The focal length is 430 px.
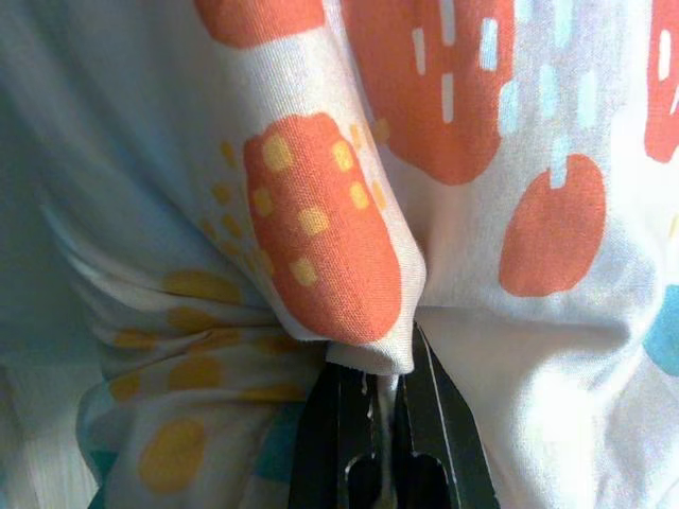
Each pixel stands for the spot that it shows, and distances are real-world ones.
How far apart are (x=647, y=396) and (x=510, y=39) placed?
0.281ft

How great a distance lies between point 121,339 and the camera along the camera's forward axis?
0.103 m

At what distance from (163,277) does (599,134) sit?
0.290ft

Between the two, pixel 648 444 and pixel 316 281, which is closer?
pixel 316 281

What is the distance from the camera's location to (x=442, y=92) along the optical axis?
6.5 centimetres

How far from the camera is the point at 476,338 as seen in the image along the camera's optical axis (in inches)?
3.35

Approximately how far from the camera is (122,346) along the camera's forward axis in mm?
103

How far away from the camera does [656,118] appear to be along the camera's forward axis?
7.0cm

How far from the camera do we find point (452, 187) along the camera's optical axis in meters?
0.069

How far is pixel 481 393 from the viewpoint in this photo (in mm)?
84

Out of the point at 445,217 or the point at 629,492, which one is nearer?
the point at 445,217

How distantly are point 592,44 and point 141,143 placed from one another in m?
0.075

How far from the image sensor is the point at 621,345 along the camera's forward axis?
0.289ft

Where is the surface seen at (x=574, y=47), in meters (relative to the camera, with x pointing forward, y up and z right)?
(0.064, 0.031, 0.035)

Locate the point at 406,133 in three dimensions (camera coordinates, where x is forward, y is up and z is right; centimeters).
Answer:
(6.8, 1.9, 1.0)

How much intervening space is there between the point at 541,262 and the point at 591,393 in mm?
38

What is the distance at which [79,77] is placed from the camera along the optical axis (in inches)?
2.95

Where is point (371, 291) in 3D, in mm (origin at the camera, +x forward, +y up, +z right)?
(64, -6, 4)

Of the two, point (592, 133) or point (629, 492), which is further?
point (629, 492)

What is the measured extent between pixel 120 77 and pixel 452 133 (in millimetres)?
55

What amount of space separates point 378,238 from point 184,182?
0.036 m
